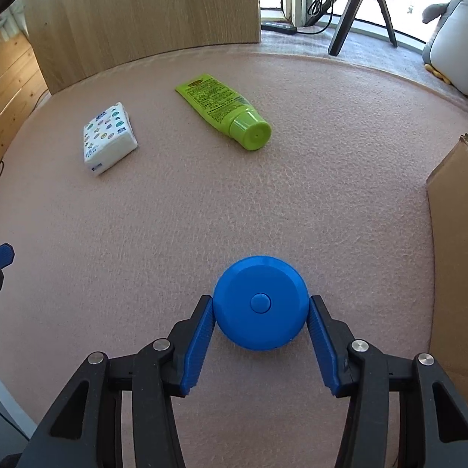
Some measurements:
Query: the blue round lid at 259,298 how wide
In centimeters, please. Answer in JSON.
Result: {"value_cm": 4.6}
